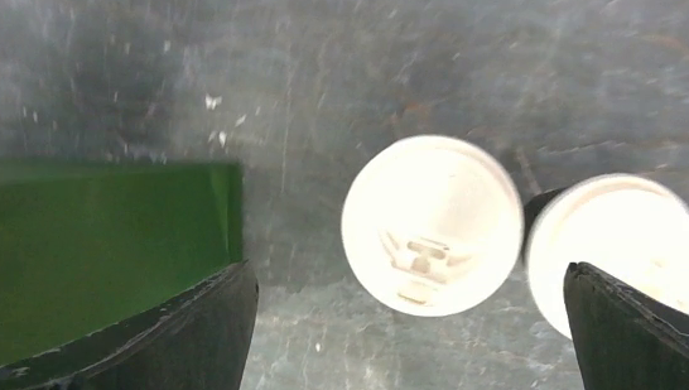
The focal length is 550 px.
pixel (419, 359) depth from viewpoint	383 mm.
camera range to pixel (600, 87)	357 mm.
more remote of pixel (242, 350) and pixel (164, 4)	Pixel (164, 4).
